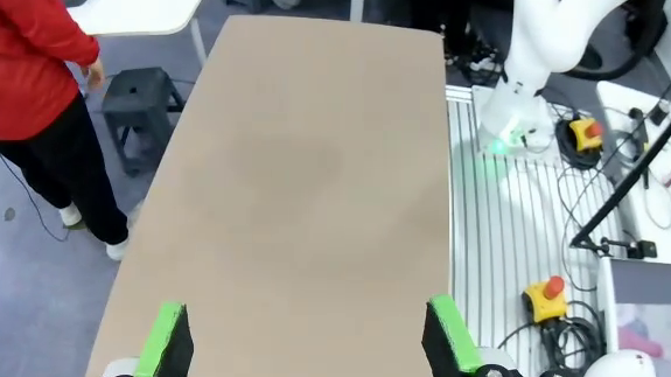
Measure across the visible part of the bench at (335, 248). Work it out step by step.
True size: about 60.2 cm
Endpoints: (132, 231), (449, 258)
Size in pixels = sqrt((449 - 132)^2 + (258 - 231)^2) = 318 px
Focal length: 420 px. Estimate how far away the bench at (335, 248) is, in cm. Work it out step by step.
Depth = focal length * true size / size in pixels = 420 * 60.2 / 318 = 79.5 cm
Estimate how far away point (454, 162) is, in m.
1.010
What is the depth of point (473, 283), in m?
0.852
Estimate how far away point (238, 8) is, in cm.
253.5
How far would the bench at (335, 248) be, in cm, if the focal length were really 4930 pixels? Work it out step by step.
Depth = focal length * true size / size in pixels = 4930 * 60.2 / 318 = 933.3 cm
